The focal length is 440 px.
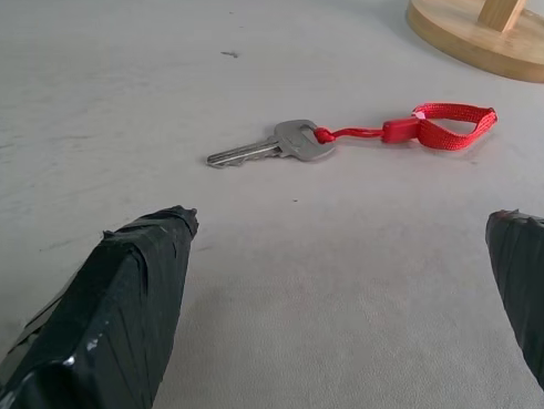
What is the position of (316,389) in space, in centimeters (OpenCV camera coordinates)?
(1.1, 4.6, 11.0)

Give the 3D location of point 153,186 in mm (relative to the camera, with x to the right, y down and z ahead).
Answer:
(-40, -6, 151)

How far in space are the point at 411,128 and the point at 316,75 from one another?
0.062 metres

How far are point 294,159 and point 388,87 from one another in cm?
8.8

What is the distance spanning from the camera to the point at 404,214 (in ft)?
0.528

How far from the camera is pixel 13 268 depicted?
0.121 m

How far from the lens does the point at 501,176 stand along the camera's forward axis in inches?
7.35

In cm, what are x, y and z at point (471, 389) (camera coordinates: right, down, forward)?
(5.3, 4.9, 11.5)

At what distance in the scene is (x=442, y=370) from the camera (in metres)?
0.118

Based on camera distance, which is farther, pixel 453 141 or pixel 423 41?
pixel 423 41

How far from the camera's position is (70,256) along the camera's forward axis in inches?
4.96

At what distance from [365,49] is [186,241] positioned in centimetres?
20.0

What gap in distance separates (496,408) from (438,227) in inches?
2.55

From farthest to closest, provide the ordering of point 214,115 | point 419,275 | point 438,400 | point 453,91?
point 453,91, point 214,115, point 419,275, point 438,400

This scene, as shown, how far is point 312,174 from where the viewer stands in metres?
0.169

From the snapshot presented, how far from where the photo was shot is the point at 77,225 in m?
0.134

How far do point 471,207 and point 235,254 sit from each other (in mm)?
97

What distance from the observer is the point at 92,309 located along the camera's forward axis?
2.42 inches

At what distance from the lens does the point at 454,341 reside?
0.124 meters

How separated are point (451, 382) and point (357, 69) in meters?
0.171

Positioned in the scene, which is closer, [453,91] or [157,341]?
[157,341]

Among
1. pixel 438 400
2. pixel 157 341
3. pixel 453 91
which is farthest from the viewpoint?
pixel 453 91

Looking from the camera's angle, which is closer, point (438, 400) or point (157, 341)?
point (157, 341)
